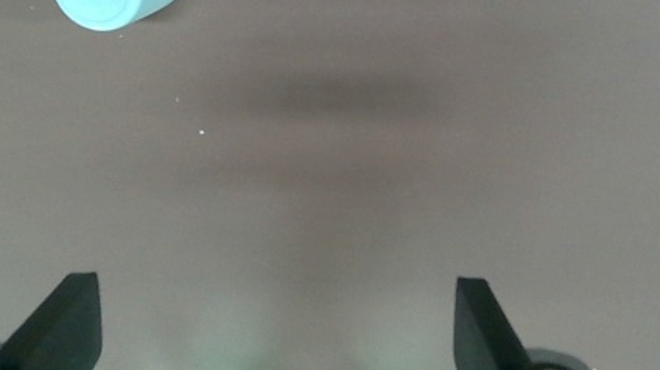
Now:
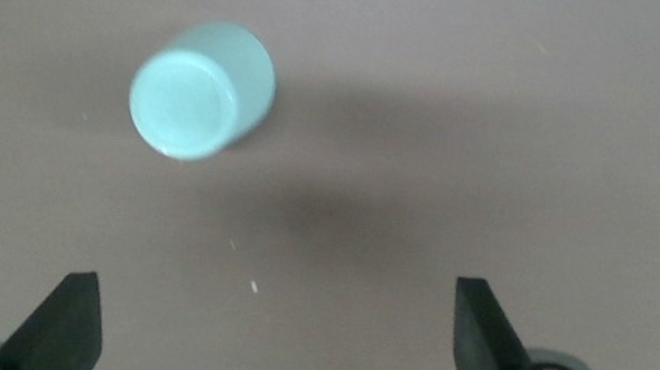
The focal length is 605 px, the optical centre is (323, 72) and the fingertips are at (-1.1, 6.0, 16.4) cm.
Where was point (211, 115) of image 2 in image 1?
out of view
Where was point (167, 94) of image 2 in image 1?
out of view
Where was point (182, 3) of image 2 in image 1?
out of view
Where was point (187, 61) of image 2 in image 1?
out of view
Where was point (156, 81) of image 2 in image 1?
out of view
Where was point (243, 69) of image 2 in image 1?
out of view
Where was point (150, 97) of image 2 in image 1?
out of view
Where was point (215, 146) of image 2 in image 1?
[130, 19]
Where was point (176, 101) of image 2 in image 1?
out of view
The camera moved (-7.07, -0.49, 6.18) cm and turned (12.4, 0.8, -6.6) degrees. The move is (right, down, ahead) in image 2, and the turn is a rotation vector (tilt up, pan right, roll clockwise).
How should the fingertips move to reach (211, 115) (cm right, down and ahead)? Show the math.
In image 1: out of view, so can't triangulate
Depth ≈ 30.5 cm
Right of the camera = (x - centre x) * depth / focal length = (211 - 323) * 30.5 / 605 = -5.6 cm
Down from the camera = (y - centre y) * depth / focal length = (115 - 72) * 30.5 / 605 = 2.2 cm
Offset = (right, down, depth) - fingertips = (-5.6, 2.2, 30.5) - (-1.1, 6.0, 16.4) = (-4.5, -3.8, 14.1) cm
Would the fingertips close on that exact spot? no
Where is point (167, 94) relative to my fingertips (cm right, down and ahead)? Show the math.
In image 1: out of view, so can't triangulate
Depth ≈ 30.2 cm
Right of the camera = (x - centre x) * depth / focal length = (167 - 323) * 30.2 / 605 = -7.8 cm
Down from the camera = (y - centre y) * depth / focal length = (94 - 72) * 30.2 / 605 = 1.1 cm
Offset = (right, down, depth) - fingertips = (-7.8, 1.1, 30.2) - (-1.1, 6.0, 16.4) = (-6.7, -4.9, 13.8) cm
Would the fingertips close on that exact spot? no
